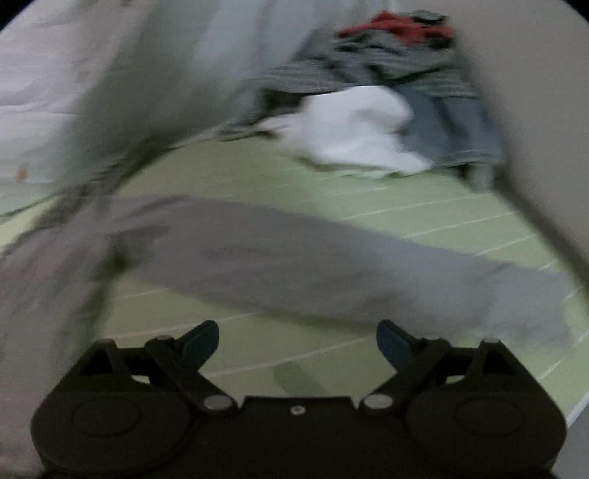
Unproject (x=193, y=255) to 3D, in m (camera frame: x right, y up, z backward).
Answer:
(-0.107, 0.001, -0.262)

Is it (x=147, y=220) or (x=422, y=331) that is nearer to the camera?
(x=422, y=331)

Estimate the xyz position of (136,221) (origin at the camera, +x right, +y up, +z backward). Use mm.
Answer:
(-221, 48, -322)

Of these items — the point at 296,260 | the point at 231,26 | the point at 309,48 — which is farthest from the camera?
the point at 309,48

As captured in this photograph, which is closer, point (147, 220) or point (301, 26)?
point (147, 220)

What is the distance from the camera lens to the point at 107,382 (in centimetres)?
5.4

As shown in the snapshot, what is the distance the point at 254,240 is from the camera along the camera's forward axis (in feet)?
0.89

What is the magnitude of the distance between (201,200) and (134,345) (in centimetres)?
20.8

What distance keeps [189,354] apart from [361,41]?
0.44m

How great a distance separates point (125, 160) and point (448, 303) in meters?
0.56

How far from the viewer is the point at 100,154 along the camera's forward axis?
464 millimetres

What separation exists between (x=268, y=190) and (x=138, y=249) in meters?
0.17

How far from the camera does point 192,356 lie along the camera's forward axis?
0.325 feet

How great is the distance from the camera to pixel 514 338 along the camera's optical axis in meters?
0.16

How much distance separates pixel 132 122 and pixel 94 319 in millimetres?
451

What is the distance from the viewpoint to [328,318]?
0.656 ft

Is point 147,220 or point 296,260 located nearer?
point 296,260

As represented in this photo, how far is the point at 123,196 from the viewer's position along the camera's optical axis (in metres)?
0.39

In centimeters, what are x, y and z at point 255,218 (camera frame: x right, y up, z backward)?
(-4.9, 4.2, -29.6)

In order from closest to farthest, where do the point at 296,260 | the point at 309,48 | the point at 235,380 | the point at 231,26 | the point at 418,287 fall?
the point at 235,380 < the point at 418,287 < the point at 296,260 < the point at 231,26 < the point at 309,48

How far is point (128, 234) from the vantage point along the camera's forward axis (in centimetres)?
30.2

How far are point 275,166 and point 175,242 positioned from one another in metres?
0.19

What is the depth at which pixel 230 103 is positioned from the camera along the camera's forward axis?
1.690ft
